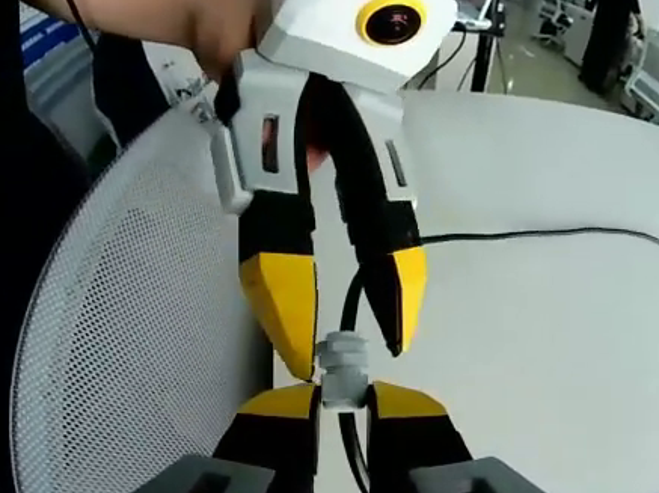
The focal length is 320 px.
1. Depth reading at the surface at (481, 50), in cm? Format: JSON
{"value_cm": 55.9}
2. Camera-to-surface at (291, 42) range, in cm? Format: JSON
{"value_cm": 10.3}
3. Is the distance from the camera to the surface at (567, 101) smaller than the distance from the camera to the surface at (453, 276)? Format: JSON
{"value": false}
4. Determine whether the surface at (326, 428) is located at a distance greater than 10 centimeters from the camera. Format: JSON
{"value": true}
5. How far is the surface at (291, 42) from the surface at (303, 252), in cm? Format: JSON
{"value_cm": 8.0}
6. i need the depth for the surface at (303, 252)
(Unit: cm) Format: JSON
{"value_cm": 11.1}
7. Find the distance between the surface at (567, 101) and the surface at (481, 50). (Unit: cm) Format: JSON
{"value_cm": 242.1}
